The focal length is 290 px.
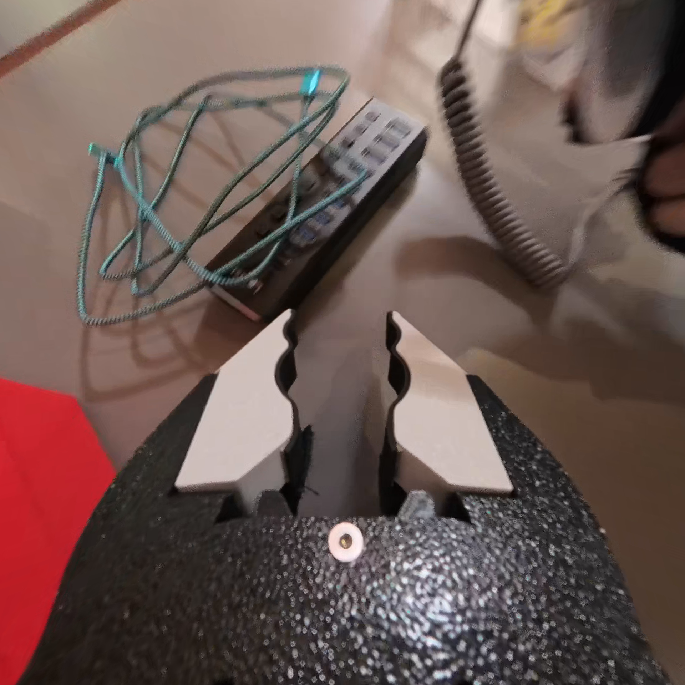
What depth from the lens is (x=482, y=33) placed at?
0.245 metres

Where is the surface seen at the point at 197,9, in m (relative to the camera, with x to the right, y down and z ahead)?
(-0.130, -0.299, 0.258)

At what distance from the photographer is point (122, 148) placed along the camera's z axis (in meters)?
0.207

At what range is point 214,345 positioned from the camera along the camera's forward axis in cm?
17.1

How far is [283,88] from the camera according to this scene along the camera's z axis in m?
0.230

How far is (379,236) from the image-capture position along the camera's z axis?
0.191 meters

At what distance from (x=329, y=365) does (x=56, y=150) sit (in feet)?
0.858

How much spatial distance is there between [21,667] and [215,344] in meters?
0.128

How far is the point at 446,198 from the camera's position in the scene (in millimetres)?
199

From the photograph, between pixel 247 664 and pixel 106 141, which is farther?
pixel 106 141

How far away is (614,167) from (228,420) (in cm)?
29.7

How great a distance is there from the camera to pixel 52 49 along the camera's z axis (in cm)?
24.4

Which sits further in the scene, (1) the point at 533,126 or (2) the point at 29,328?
(1) the point at 533,126

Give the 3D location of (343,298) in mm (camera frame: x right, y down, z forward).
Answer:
(0, -27, 179)

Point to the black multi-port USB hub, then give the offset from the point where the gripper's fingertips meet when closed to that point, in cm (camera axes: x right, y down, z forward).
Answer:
[333,207], offset (-0.5, -6.5, 1.9)

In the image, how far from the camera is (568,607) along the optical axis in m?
0.043

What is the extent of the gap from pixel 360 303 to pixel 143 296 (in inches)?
5.34

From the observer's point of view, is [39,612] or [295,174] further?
[295,174]

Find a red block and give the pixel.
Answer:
(41, 481)
